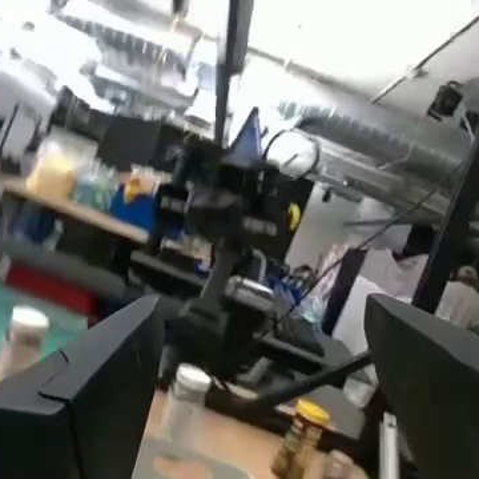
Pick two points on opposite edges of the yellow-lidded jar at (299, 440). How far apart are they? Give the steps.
True span: about 4.3 cm
Edges: (285, 435), (314, 447)
Span in pixels = sqrt((314 - 285)^2 + (447 - 435)^2) = 31 px
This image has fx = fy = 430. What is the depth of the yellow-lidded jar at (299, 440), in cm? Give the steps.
Distance from the camera = focal length * true span / span in pixels = 430 * 4.3 / 31 = 59.6 cm
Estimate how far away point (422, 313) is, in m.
0.091
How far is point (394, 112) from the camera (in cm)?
423.0
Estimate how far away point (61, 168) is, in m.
2.325
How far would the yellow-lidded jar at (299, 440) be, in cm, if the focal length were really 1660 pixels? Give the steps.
Distance from the camera = focal length * true span / span in pixels = 1660 * 4.3 / 31 = 230.3 cm
